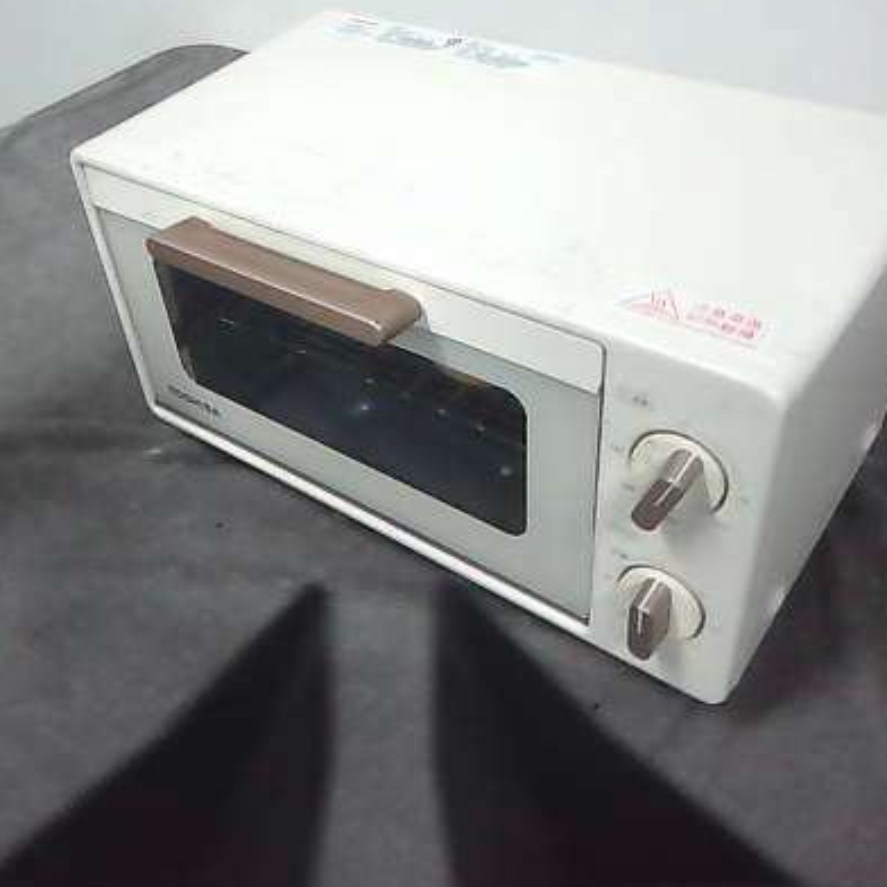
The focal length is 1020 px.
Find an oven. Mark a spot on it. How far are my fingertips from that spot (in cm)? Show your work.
Where the fingertips would meet: at (386, 615), depth ≈ 12.3 cm
Oven: at (587, 173), depth ≈ 44.8 cm
Ahead = object depth - fingertip depth = 44.8 - 12.3 = 32.5 cm
Right of the fingertips ≈ 9.1 cm
Down from the fingertips ≈ -11.6 cm
Distance = sqrt(ahead^2 + right^2 + down^2) = sqrt(32.5^2 + 9.1^2 + (-11.6)^2) = 35.7 cm
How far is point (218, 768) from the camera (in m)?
0.080
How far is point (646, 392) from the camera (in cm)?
36.3
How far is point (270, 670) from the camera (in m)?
0.101
